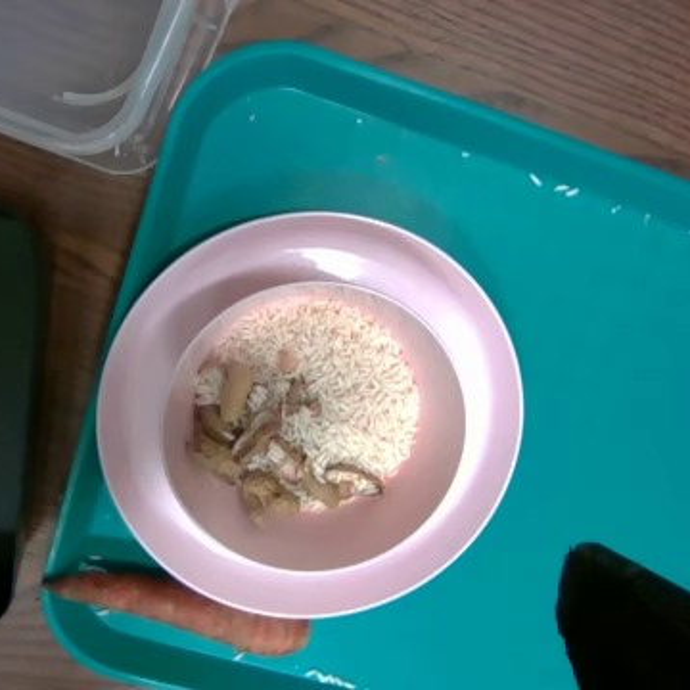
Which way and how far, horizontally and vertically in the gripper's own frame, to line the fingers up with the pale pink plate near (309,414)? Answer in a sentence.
Move the gripper 2.0 centimeters right and 7.1 centimeters down.
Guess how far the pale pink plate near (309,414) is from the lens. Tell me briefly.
Depth: 26.7 centimeters.
